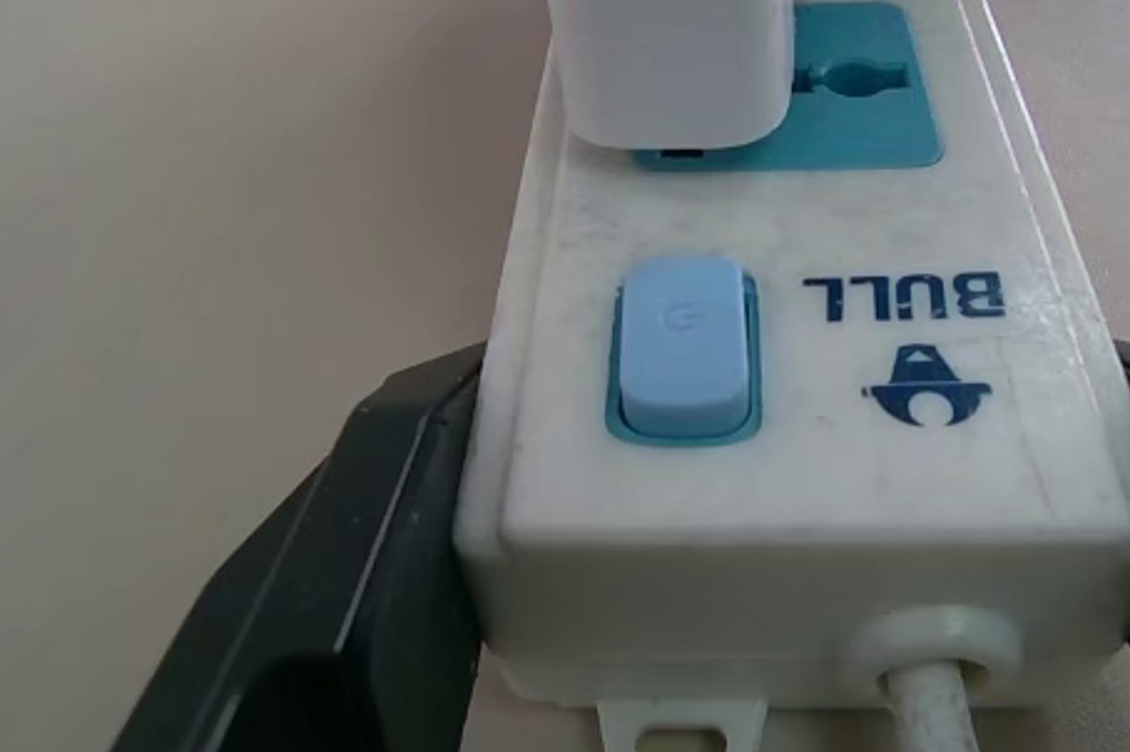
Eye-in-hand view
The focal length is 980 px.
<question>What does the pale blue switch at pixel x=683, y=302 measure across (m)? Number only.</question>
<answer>0.011</answer>
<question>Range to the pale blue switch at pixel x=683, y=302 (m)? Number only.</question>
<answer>0.088</answer>
